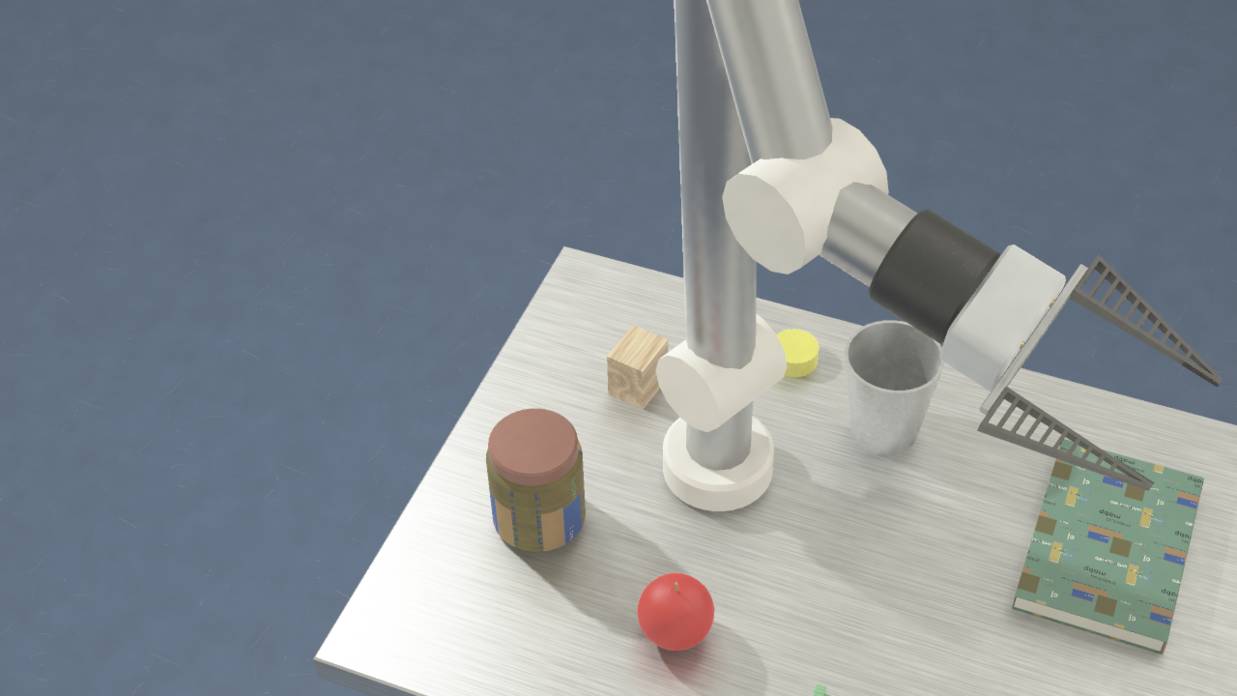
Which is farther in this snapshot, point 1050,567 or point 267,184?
point 267,184

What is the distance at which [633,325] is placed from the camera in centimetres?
158.5

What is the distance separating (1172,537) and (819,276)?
150.7cm

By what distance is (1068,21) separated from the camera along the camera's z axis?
339.6 cm

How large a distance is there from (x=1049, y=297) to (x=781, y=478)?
1.615 feet

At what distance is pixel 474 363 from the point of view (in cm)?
280.7

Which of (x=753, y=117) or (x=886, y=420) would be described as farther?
(x=886, y=420)

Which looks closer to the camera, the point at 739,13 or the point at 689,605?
the point at 739,13

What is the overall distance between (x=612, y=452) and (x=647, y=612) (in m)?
0.207

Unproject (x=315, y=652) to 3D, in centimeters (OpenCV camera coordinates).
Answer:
(-42.2, 42.3, 243.9)

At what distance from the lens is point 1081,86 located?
3.259m

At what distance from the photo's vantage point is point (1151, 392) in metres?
2.738

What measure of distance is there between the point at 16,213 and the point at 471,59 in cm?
88.0

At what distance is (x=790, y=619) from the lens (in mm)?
1425

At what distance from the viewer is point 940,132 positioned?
3176 millimetres

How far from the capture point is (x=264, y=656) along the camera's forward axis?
7.988 ft

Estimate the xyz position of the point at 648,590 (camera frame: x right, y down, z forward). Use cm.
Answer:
(2.4, 19.2, 138.8)
